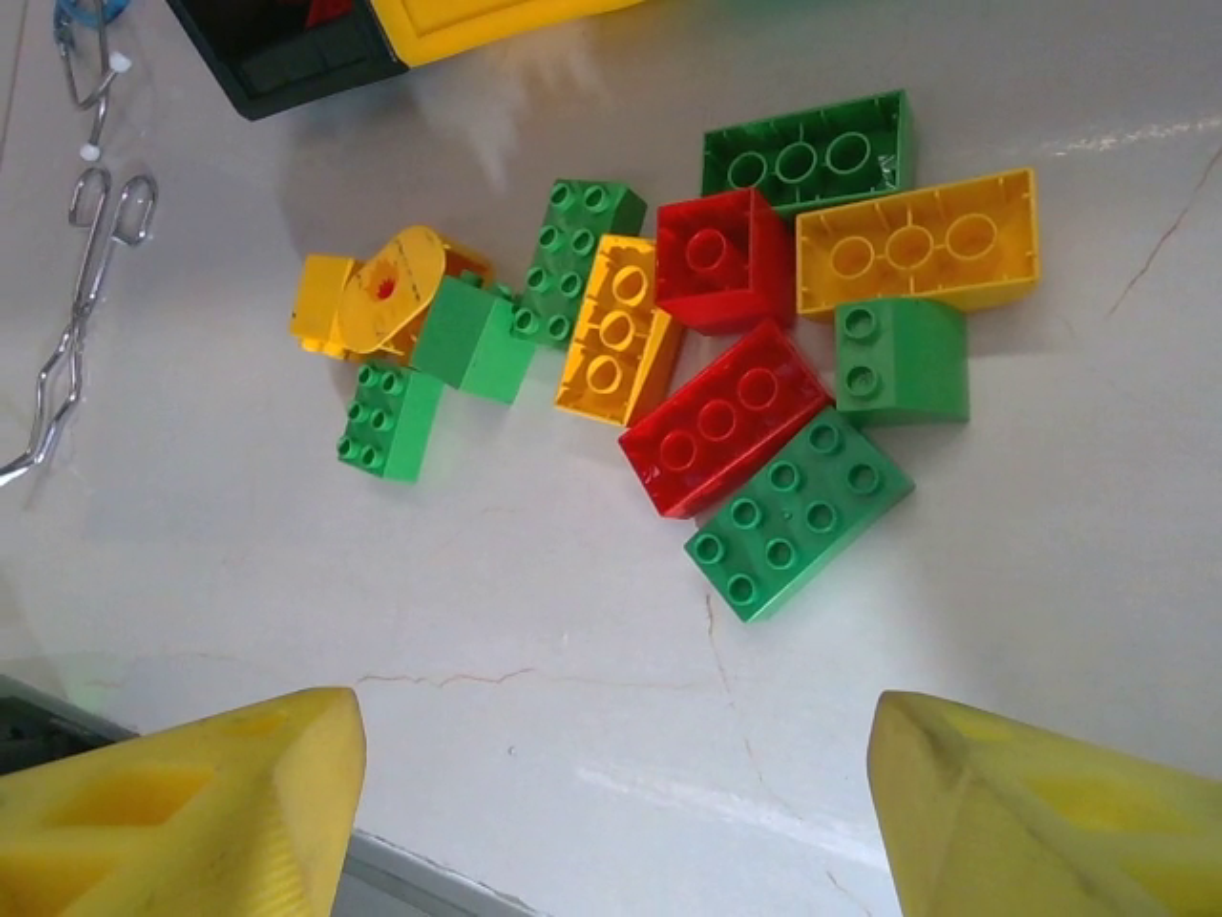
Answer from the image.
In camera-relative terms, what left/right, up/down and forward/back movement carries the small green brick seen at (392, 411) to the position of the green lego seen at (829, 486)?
right: 6.1 inches / down: 1.1 inches / back: 3.9 inches
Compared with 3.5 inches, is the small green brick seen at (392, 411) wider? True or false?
false
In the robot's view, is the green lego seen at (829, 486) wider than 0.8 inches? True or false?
true
